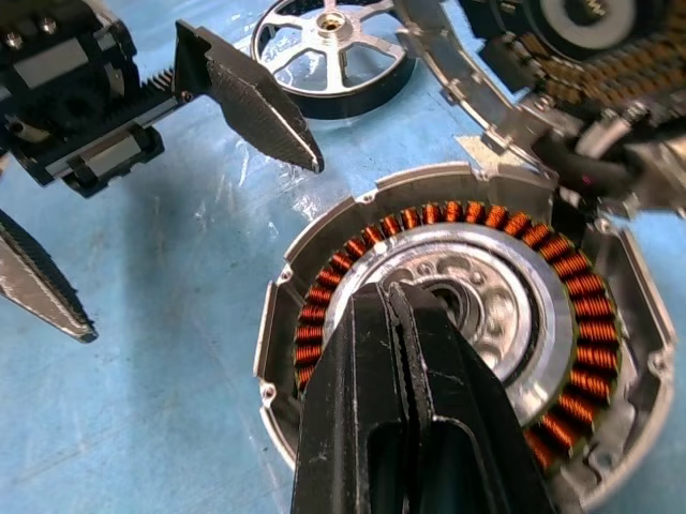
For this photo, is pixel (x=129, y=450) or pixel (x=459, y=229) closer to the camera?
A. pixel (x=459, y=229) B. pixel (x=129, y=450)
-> A. pixel (x=459, y=229)
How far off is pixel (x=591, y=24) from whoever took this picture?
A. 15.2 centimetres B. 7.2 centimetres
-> B. 7.2 centimetres
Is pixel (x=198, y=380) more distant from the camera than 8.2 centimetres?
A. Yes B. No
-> A. Yes
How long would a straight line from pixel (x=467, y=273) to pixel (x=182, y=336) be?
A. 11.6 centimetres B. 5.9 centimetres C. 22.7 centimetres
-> A. 11.6 centimetres
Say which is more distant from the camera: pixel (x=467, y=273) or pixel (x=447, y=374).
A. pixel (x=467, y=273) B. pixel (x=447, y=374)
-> A. pixel (x=467, y=273)
